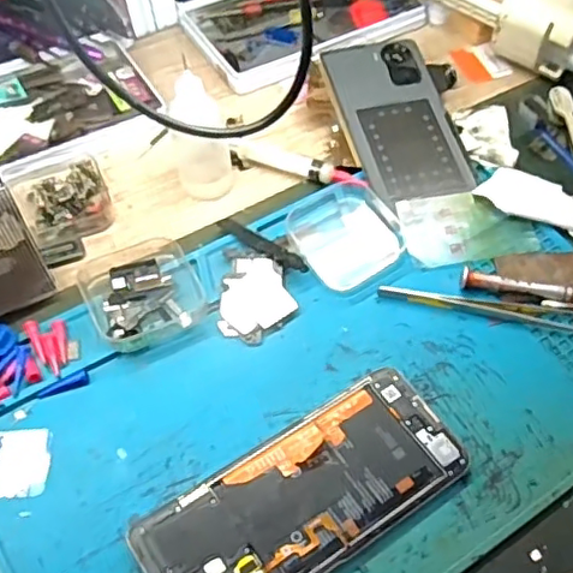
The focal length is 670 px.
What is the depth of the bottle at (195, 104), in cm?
42.4
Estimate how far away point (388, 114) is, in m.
0.476
